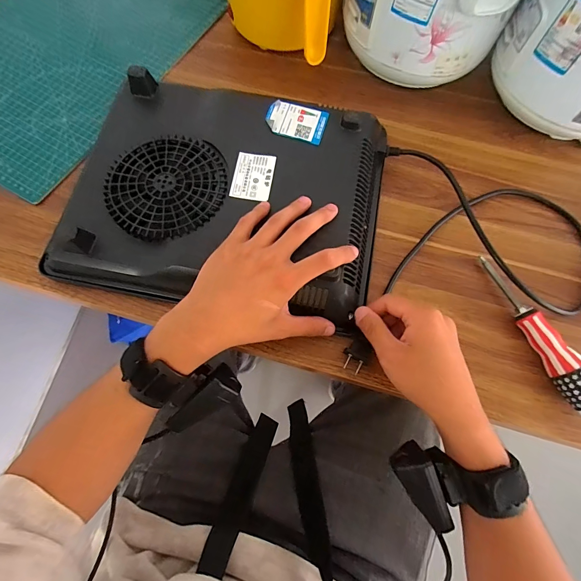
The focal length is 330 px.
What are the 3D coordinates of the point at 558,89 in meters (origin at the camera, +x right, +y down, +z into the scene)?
(0.309, -0.232, 0.384)

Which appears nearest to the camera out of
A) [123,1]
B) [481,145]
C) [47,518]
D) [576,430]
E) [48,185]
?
[47,518]

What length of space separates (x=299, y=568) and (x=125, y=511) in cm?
23.2

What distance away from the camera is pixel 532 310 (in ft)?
1.128

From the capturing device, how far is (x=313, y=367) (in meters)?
0.344

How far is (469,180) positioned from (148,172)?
14.85 inches

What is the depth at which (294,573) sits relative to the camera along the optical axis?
38.3 centimetres

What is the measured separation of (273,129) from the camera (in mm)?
366

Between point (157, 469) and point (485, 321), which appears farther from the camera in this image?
point (157, 469)

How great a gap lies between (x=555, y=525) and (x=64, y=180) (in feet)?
5.416

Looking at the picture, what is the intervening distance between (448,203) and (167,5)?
1.648ft

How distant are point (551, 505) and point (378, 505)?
1.147 metres

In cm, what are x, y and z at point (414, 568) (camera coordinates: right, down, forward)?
(15.5, 34.6, 41.5)

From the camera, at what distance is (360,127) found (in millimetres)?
365

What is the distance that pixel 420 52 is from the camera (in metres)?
0.399

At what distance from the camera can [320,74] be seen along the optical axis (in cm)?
47.8

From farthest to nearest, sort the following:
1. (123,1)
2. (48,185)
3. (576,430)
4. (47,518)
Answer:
1. (123,1)
2. (48,185)
3. (576,430)
4. (47,518)

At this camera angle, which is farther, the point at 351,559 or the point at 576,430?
the point at 351,559

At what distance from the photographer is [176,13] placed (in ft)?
1.625

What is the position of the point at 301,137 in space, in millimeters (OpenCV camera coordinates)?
(12, -168, 365)

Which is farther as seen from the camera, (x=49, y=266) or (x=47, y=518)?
(x=49, y=266)

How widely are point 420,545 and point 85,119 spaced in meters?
0.695

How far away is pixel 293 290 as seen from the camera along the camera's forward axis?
29.7 cm
